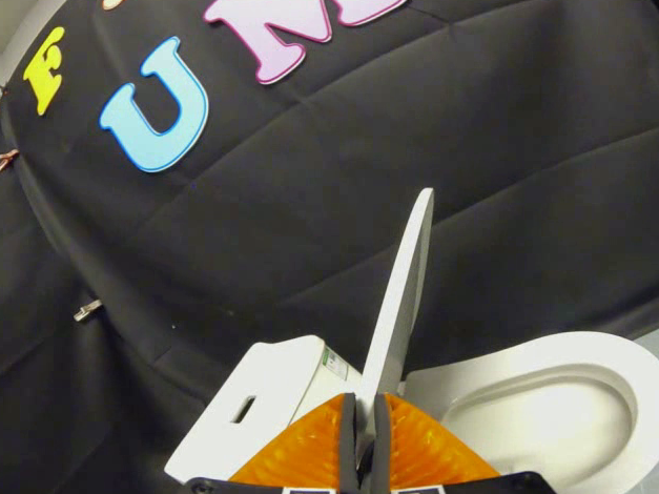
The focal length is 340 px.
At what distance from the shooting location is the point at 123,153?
786 millimetres

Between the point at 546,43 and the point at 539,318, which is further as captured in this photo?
the point at 539,318

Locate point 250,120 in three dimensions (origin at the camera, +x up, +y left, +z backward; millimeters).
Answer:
(303, 170, -665)

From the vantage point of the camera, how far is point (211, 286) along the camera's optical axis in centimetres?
88.2

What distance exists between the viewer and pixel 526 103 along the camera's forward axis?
0.51 metres

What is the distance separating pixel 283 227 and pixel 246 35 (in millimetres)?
500

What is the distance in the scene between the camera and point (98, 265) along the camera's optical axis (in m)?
0.97

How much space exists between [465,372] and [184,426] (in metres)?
1.11

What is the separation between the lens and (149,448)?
88.3 centimetres

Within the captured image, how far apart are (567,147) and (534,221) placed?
0.19 metres

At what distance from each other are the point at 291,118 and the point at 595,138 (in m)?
0.61

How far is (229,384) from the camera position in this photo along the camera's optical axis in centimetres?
55.3

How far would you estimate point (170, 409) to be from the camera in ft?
3.44

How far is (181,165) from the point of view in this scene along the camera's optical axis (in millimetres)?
752

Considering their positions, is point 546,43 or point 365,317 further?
point 365,317

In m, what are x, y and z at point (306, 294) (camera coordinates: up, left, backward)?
(-0.130, 0.056, -0.813)

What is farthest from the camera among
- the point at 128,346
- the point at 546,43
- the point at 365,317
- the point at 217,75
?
the point at 128,346

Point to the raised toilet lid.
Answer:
[402, 287]
